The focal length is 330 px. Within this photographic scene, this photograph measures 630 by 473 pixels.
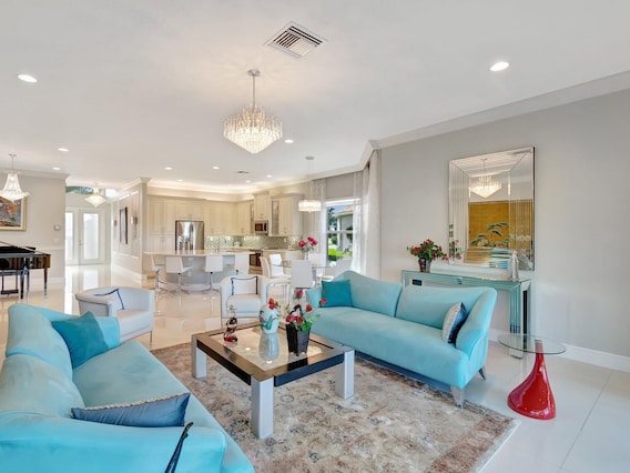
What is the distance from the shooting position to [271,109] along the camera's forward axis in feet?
13.6

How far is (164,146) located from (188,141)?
566 mm

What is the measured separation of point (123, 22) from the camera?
7.88 ft

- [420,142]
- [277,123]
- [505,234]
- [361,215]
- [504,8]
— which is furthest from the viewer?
[361,215]

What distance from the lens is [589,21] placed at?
102 inches

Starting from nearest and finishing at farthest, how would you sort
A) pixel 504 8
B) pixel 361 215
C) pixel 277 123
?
pixel 504 8, pixel 277 123, pixel 361 215

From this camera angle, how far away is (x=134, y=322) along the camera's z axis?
3.58 metres

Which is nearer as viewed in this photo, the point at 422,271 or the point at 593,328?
the point at 593,328

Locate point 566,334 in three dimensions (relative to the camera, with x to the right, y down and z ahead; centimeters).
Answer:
(283, 111, 388)

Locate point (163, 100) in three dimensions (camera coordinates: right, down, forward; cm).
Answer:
(-179, -160, 382)

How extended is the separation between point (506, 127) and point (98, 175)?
30.8 feet

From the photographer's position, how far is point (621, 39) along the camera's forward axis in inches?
111

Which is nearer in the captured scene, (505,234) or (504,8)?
(504,8)

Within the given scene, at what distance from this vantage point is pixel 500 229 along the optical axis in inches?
170

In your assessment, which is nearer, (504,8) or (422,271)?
(504,8)

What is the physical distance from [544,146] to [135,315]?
5090 millimetres

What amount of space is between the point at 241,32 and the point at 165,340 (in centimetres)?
363

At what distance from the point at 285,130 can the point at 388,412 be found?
13.0 feet

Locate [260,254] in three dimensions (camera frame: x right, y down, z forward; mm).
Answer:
(-1719, 569, 10170)

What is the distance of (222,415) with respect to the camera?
248 centimetres

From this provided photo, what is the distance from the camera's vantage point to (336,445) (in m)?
2.19

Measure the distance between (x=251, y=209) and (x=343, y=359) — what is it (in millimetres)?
8843

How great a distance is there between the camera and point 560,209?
3.90 metres
